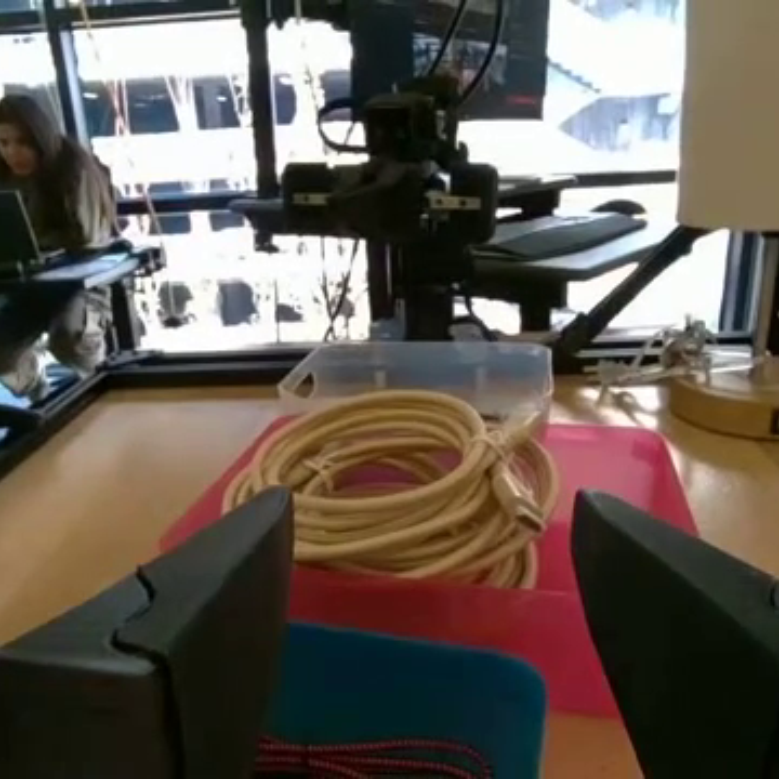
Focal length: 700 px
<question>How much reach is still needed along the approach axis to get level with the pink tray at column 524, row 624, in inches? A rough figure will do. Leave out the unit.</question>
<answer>6</answer>
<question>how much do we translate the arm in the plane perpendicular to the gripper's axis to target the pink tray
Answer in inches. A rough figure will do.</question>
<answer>right by 2, down by 5</answer>
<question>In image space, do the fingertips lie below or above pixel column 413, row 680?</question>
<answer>above</answer>
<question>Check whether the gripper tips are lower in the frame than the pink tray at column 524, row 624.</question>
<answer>no</answer>
